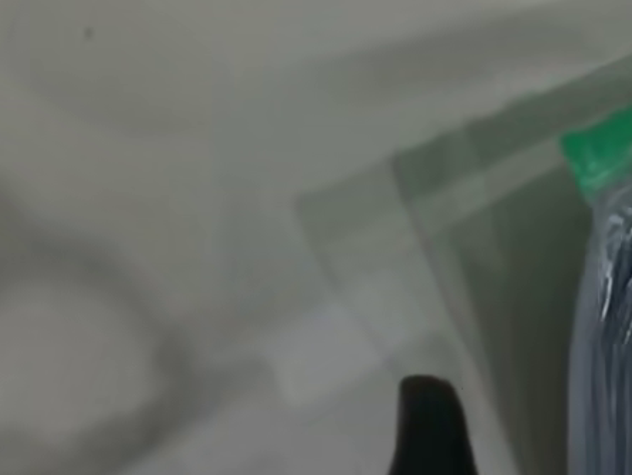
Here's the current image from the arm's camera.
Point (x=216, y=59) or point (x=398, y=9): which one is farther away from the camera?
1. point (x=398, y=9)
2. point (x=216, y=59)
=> 1
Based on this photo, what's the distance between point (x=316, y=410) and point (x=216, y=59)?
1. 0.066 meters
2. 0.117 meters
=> 1
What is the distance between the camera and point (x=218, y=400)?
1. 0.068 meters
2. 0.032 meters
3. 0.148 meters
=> 3
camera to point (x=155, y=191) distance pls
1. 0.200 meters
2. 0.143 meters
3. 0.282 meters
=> 2
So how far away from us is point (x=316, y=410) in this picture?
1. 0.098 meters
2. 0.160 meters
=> 2
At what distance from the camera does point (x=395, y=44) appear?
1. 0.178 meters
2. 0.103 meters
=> 1
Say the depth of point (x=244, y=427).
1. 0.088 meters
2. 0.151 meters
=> 2
